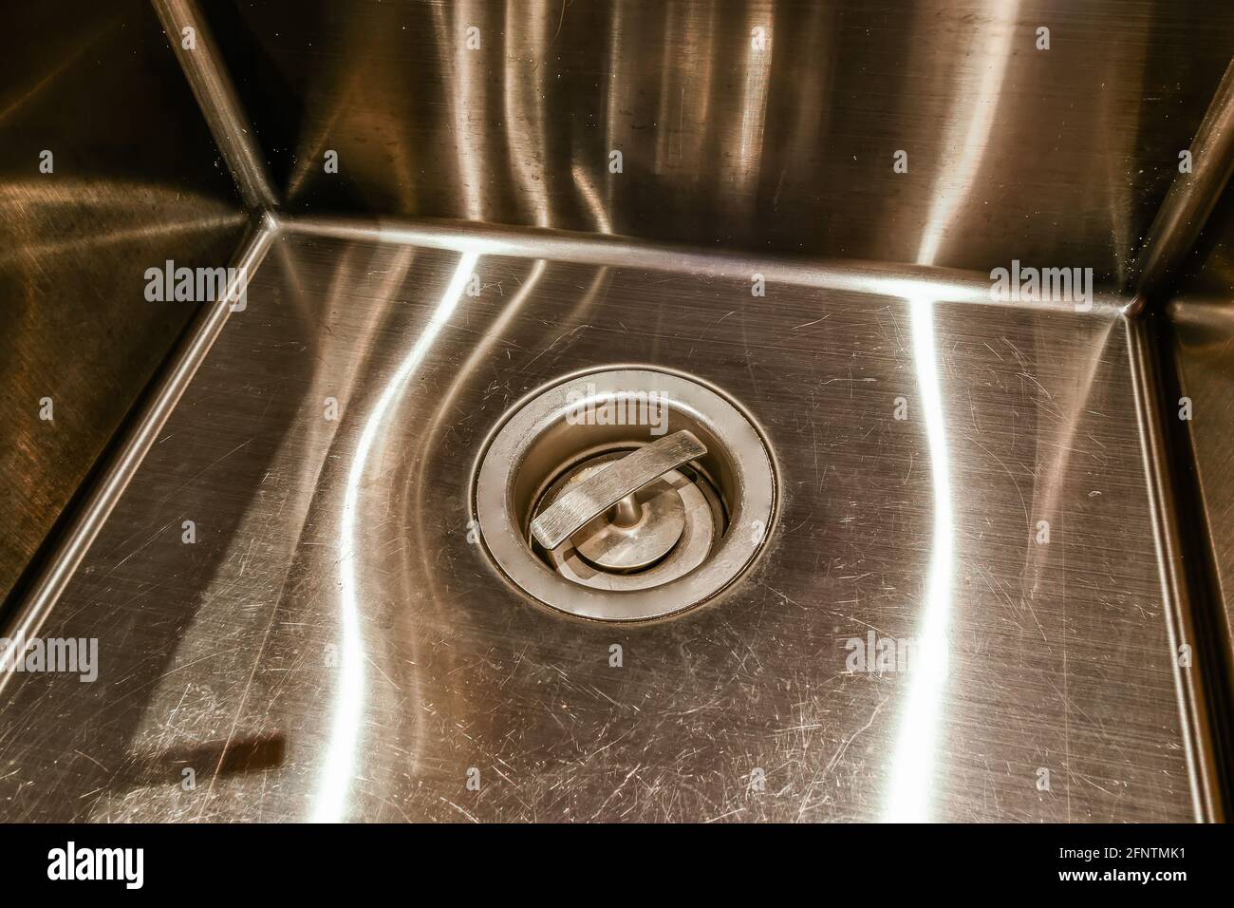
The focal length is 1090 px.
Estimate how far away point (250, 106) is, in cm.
43.4
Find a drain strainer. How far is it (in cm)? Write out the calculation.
Position in the image: (624, 493)
Edge pixels: (473, 503), (774, 483)
Span in pixels = √((774 − 473)² + (503 − 483)²) = 302 px
True span ≈ 11.3 cm
Distance = focal length × true span / span in pixels = 1090 × 11.3 / 302 = 40.8 cm
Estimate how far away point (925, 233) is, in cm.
42.8
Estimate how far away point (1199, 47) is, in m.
0.36
